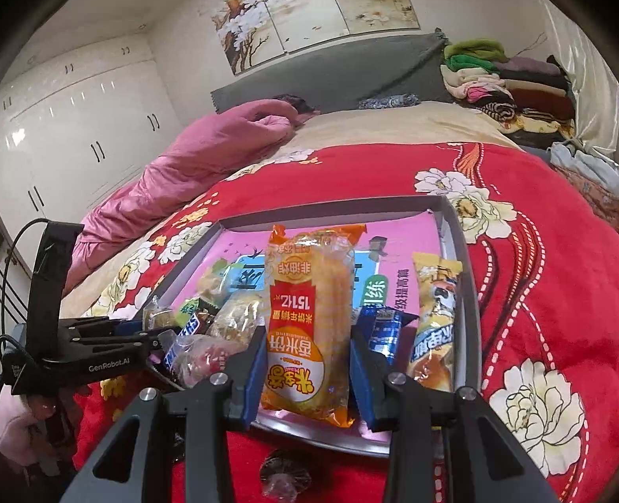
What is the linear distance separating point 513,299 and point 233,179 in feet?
2.170

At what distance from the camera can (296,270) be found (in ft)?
0.348

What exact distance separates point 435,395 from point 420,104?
5.762 feet

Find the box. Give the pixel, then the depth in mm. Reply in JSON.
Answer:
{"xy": [458, 239], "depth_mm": 171}

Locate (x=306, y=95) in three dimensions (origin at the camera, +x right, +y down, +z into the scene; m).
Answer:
(-0.024, -1.326, 1.749)

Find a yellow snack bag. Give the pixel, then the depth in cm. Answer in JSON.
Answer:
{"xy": [434, 322], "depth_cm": 11.6}

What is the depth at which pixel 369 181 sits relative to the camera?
36.7 centimetres

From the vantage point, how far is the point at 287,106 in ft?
4.100

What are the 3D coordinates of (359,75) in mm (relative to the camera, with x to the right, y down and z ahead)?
(391, -1406, 1522)

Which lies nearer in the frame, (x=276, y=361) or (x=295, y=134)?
(x=276, y=361)

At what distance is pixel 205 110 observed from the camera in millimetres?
2229

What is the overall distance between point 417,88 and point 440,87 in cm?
18.3

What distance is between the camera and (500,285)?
0.141 m

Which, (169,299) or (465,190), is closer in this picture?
(169,299)

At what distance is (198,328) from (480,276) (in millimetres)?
238

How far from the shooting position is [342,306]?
0.338 feet

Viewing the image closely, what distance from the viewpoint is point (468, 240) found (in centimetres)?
19.7

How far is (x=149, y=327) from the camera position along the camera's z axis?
0.192 meters

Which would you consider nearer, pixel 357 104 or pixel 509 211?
pixel 509 211

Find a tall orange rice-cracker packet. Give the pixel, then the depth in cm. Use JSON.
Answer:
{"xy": [308, 322], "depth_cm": 10.0}

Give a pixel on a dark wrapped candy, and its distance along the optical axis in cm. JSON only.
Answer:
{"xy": [286, 478], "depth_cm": 7.9}
